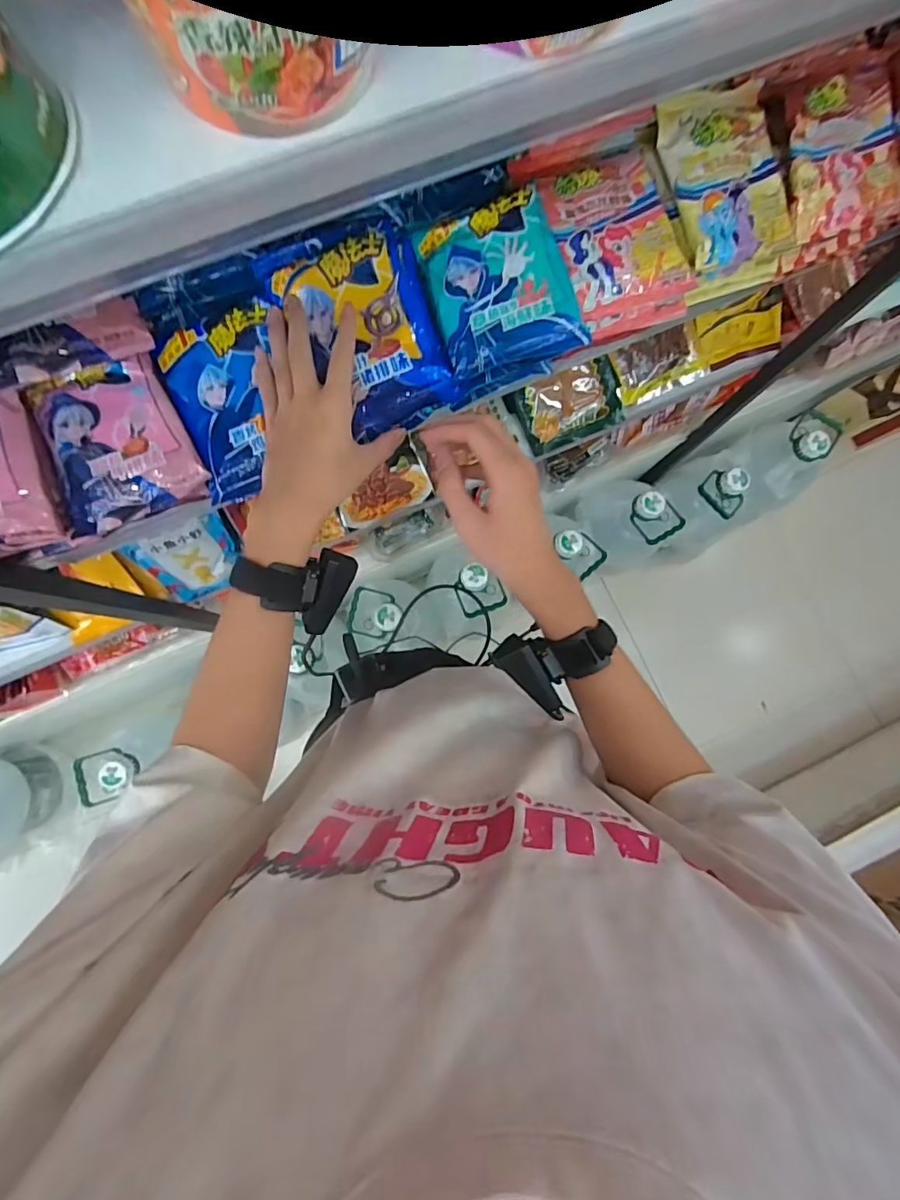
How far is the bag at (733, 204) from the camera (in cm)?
52.8
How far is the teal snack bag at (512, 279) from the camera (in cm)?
47.8
